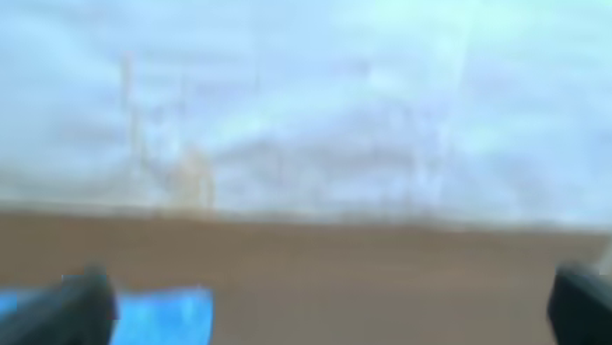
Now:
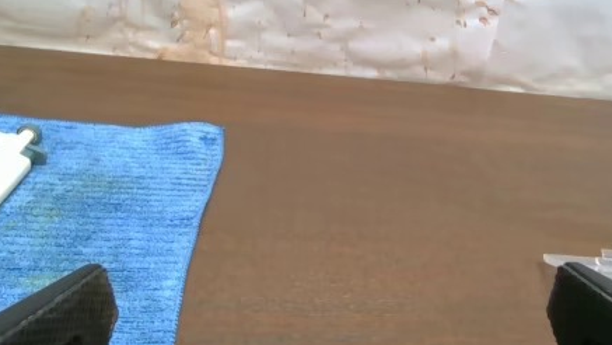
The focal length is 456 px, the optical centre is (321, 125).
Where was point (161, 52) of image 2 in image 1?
[159, 207]
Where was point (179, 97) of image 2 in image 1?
[175, 258]
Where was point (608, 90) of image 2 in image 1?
[543, 216]
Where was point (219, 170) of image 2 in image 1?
[210, 341]
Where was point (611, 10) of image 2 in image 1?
[536, 155]
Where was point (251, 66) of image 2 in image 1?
[235, 214]
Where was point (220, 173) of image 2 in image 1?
[212, 344]
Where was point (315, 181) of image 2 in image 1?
out of view
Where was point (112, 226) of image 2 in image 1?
out of view
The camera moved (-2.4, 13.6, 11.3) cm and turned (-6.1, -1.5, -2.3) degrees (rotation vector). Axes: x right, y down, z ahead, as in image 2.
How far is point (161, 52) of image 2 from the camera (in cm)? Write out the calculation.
Match in image 1: (159, 207)
Lens distortion: small
With the camera's turn undone = (159, 207) rotated by (6.1, 1.5, 2.3) degrees = (172, 151)
Shift in y = 151 − 52 = 99 px
Pixels from centre = 151 − 125 = 26 px
Depth = (focal length × move down − pixels from centre × move ahead) ÷ shift = (456 × 13.6 − 26 × 11.3) ÷ 99 = (6201.6 − 293.8) ÷ 99 = 5907.8 ÷ 99 = 59.7 cm
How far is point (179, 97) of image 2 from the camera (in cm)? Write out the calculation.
Match in image 1: (175, 258)
Lens distortion: small
With the camera's turn undone = (175, 258) rotated by (6.1, 1.5, 2.3) degrees = (187, 200)
Shift in y = 200 − 97 = 103 px
Pixels from centre = 200 − 125 = 75 px
Depth = (focal length × move down − pixels from centre × move ahead) ÷ shift = (456 × 13.6 − 75 × 11.3) ÷ 103 = (6201.6 − 847.5) ÷ 103 = 5354.1 ÷ 103 = 52.0 cm
